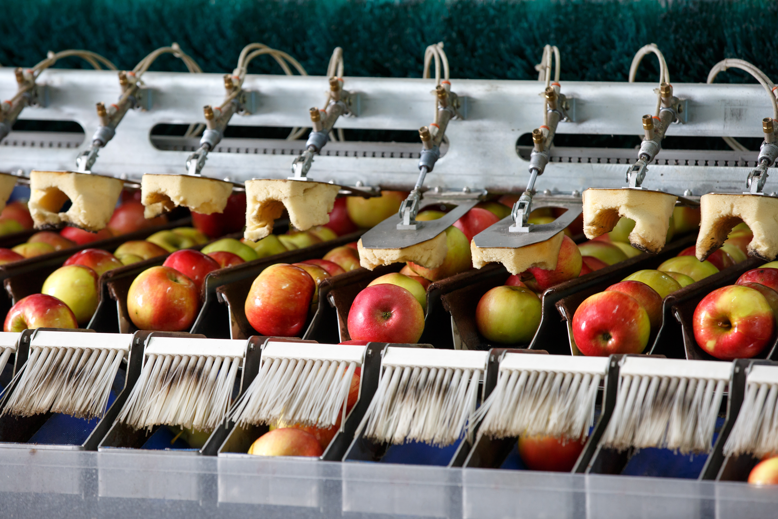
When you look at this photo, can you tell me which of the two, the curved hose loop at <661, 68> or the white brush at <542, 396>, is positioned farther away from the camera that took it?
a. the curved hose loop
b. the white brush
a. the curved hose loop
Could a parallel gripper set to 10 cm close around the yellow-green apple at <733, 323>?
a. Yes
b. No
a. Yes
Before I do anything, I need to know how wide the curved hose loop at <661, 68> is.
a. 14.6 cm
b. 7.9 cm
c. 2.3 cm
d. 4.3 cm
d. 4.3 cm
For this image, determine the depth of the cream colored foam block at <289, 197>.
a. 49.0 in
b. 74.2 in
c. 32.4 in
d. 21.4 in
a. 49.0 in
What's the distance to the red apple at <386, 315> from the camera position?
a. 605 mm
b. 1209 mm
b. 1209 mm
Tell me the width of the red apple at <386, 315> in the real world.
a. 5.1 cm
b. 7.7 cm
b. 7.7 cm
